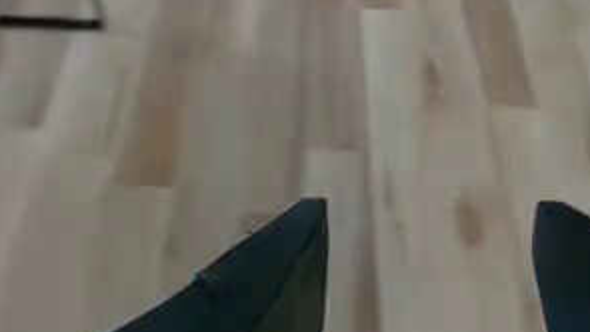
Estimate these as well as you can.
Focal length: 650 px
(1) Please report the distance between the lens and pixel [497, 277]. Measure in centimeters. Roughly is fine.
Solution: 40 centimeters
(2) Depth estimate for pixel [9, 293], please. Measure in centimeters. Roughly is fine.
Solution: 40 centimeters
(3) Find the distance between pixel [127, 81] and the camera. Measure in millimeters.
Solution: 483 millimeters
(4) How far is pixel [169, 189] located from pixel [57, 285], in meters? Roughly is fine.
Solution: 0.08 meters
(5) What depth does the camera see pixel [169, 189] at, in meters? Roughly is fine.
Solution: 0.44 meters
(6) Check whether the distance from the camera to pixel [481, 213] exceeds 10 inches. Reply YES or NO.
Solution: YES
